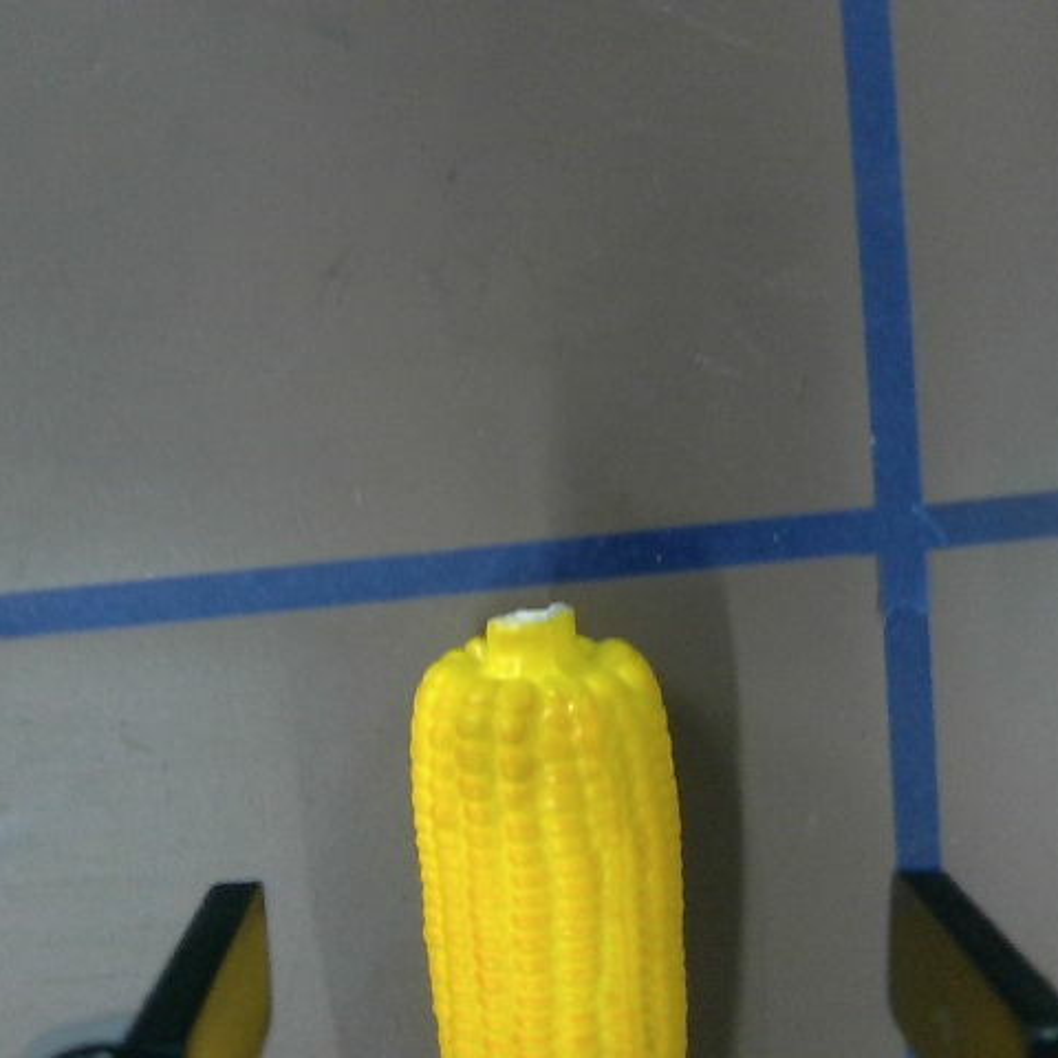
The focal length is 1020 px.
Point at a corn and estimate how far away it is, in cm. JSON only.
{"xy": [547, 827], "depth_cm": 17.9}
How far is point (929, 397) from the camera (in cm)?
21.3
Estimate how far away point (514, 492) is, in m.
0.217
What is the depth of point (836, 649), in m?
0.220
